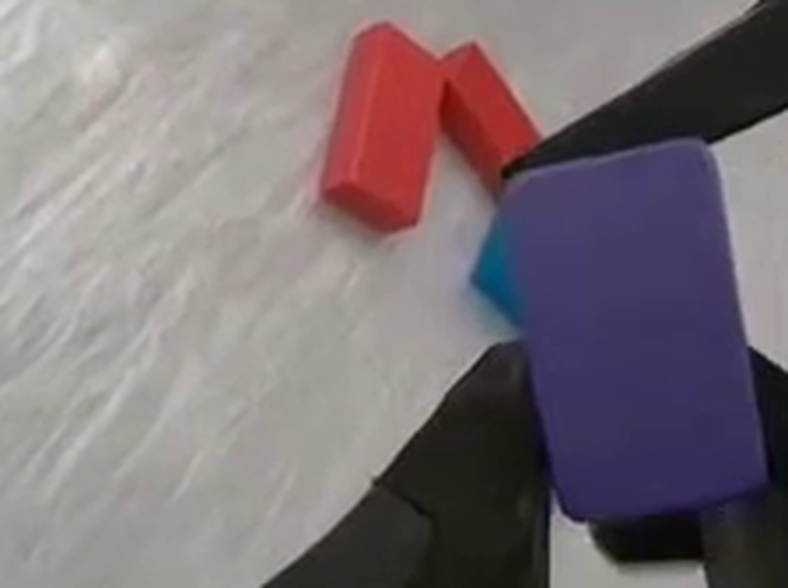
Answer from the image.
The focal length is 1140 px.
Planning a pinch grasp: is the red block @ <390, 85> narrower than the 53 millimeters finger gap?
Yes
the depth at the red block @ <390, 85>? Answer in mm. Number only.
360
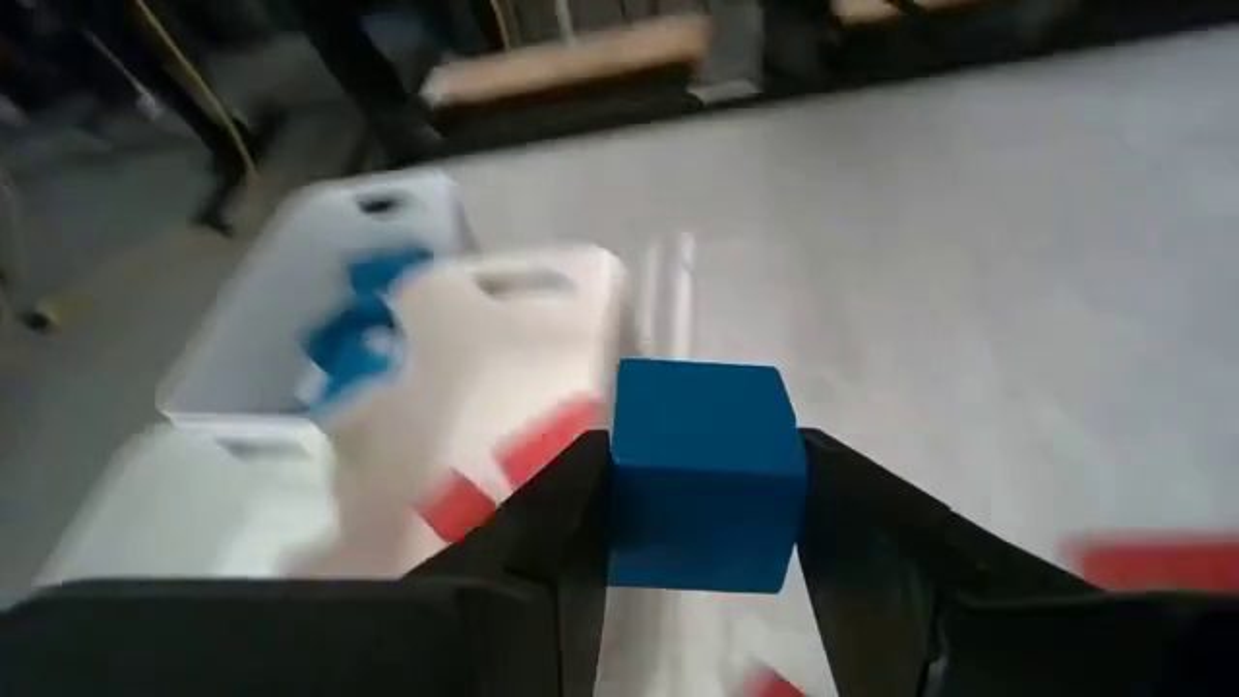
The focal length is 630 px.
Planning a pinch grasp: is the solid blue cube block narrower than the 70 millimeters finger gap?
Yes
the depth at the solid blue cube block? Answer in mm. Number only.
94
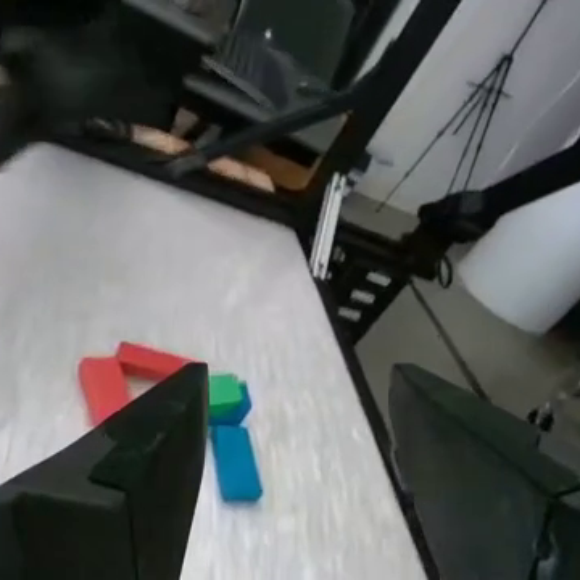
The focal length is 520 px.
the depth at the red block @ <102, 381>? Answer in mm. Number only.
404
